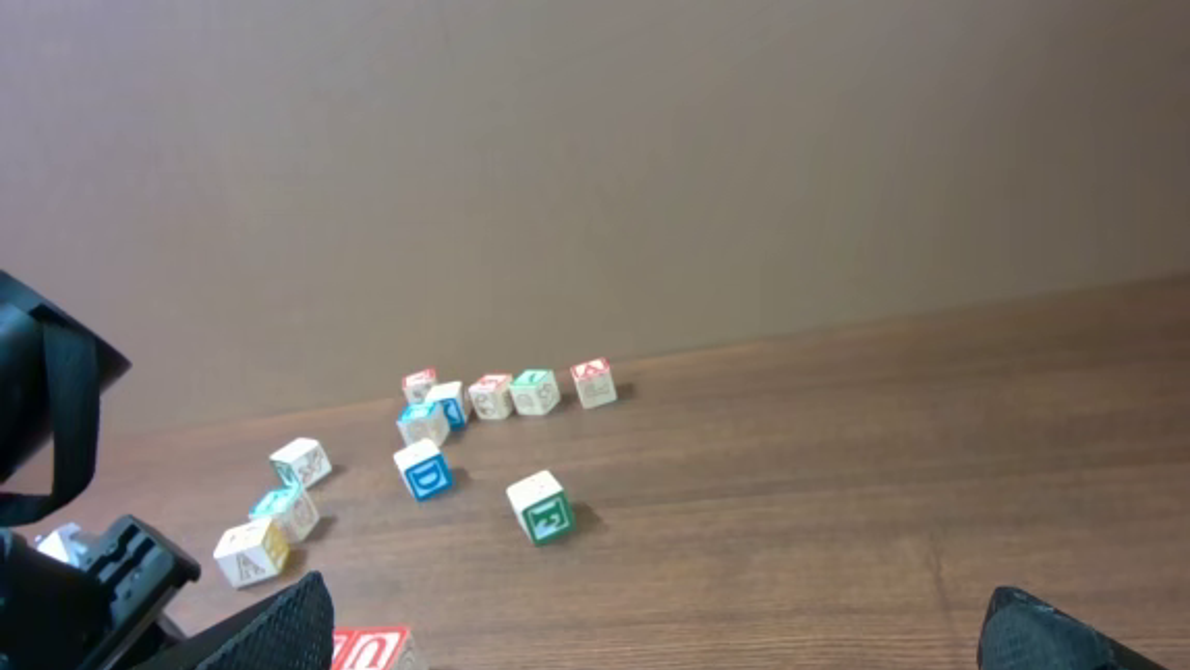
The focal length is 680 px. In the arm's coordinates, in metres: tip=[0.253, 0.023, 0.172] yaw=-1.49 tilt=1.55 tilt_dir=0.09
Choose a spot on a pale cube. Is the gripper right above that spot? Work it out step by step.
Pale cube: pixel (251, 550)
Going straight down, the gripper lands: below the image
Gap right in the image ≈ -0.306 m
Gap up in the image ≈ 0.270 m
Image right, in the arm's axes = (cos(yaw), sin(yaw)) = (cos(-1.49), sin(-1.49)) = (0.081, -0.997)
Image up, in the arm's axes = (-sin(yaw), cos(yaw)) = (0.997, 0.081)
Move = gap right · image right + gap up · image up = -0.306 · (0.081, -0.997) + 0.270 · (0.997, 0.081) = (0.244, 0.327) m
Target = tip + move = (0.253, 0.023) + (0.244, 0.327) = (0.497, 0.350) m
Length of the move = √(0.244² + 0.327²) = 0.408 m
Lined up (within 0.02 m)? 0.408 ≥ 0.02, so no
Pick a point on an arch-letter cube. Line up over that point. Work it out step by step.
Arch-letter cube: pixel (535, 496)
Going straight down, the gripper lands: below the image
Gap right in the image ≈ -0.111 m
Gap up in the image ≈ 0.271 m
Image right, in the arm's axes = (cos(yaw), sin(yaw)) = (cos(-1.49), sin(-1.49)) = (0.081, -0.997)
Image up, in the arm's axes = (-sin(yaw), cos(yaw)) = (0.997, 0.081)
Move = gap right · image right + gap up · image up = -0.111 · (0.081, -0.997) + 0.271 · (0.997, 0.081) = (0.261, 0.133) m
Target = tip + move = (0.253, 0.023) + (0.261, 0.133) = (0.514, 0.156) m
Length of the move = √(0.261² + 0.133²) = 0.293 m
Lined up before moving (within 0.02 m)? 0.293 ≥ 0.02, so no
